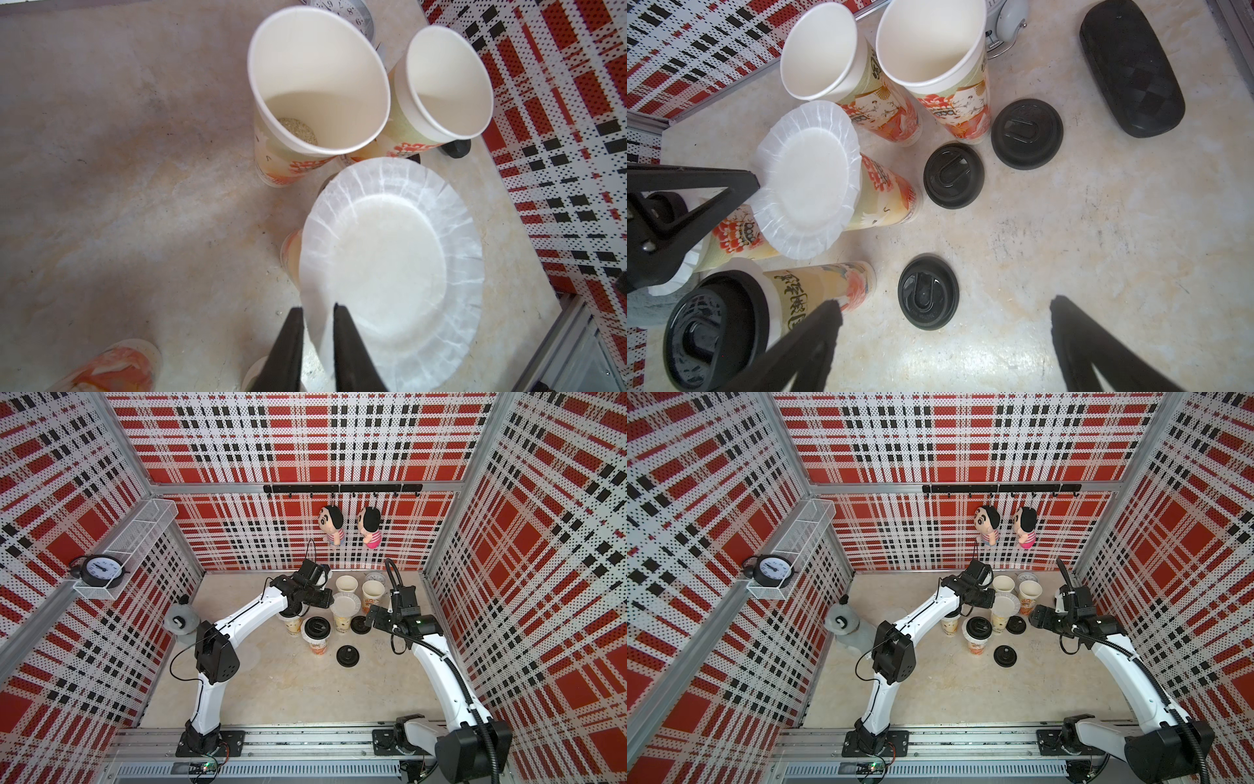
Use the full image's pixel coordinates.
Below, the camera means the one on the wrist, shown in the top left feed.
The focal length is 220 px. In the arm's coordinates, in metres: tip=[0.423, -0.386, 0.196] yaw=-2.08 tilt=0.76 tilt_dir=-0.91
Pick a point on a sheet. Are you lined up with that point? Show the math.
Sheet: pixel (390, 265)
Where the gripper would land if lowered straight down: (311, 313)
Gap right in the image ≈ 0.049 m
Gap up in the image ≈ 0.018 m
Image right, in the arm's axes = (cos(yaw), sin(yaw)) = (cos(-2.08), sin(-2.08)) = (-0.487, -0.873)
Image up, in the arm's axes = (-sin(yaw), cos(yaw)) = (0.873, -0.487)
Move = gap right * image right + gap up * image up = 0.049 * (-0.487, -0.873) + 0.018 * (0.873, -0.487) = (-0.008, -0.052) m
Target = tip + move = (0.423, -0.386) + (-0.008, -0.052) = (0.415, -0.438) m
Distance to move = sqrt((-0.008)^2 + (-0.052)^2) = 0.053 m
Lined up (within 0.02 m)? 0.053 >= 0.02, so no
